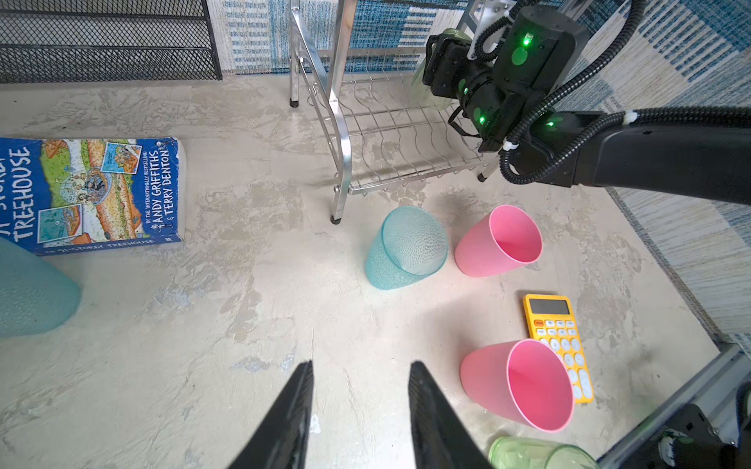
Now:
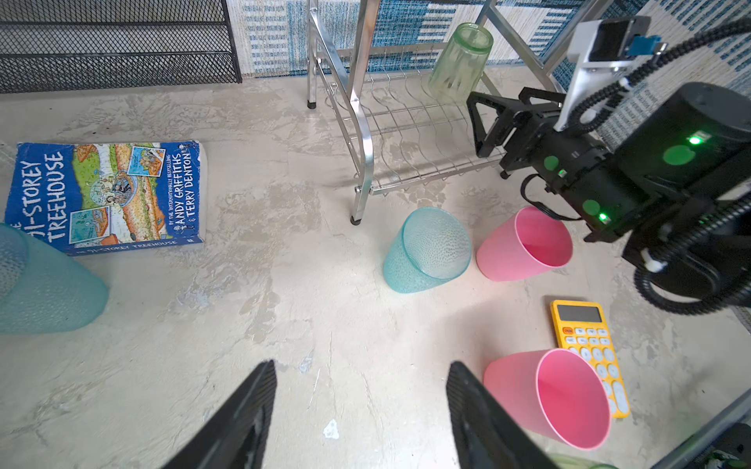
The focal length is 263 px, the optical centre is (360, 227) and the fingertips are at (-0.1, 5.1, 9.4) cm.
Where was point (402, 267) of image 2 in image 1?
[382, 264]
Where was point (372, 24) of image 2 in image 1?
[351, 23]
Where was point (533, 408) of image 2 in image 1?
[504, 396]
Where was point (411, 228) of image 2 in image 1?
[391, 226]
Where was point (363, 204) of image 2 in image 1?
[343, 203]
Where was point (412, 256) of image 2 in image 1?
[392, 254]
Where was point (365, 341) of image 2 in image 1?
[347, 337]
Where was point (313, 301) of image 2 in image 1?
[295, 299]
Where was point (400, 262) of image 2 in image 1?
[380, 259]
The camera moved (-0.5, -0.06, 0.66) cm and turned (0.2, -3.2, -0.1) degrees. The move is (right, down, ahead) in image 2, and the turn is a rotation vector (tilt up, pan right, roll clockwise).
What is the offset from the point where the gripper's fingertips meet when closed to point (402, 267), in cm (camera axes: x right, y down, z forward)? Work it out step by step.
In image 1: (382, 264)
Lens distortion: small
Without the rotation = (382, 264) rotated by (-0.2, 3.2, 0.1) degrees = (397, 265)
Parallax in x = 397 - 402 = -5 px, too small to triangulate
Depth by eye ≈ 28.9 cm
Right of the camera ≈ 4.6 cm
Down from the camera ≈ 4.2 cm
From the fingertips = (right, down, depth) - fingertips = (4.6, 4.2, 28.9) - (-0.1, 5.1, 9.4) = (4.7, -0.9, 19.5) cm
Between the fingers? no
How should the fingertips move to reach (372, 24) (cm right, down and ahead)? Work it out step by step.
In image 1: (351, 23)
Lens distortion: small
Without the rotation = (351, 23) rotated by (-0.2, 3.2, 0.1) degrees = (366, 25)
Parallax in x = 366 - 372 = -6 px, too small to triangulate
Depth by eye ≈ 22.8 cm
Right of the camera ≈ 1.1 cm
Down from the camera ≈ -16.5 cm
From the fingertips = (right, down, depth) - fingertips = (1.1, -16.5, 22.8) - (-0.1, 5.1, 9.4) = (1.2, -21.6, 13.4) cm
Between the fingers? no
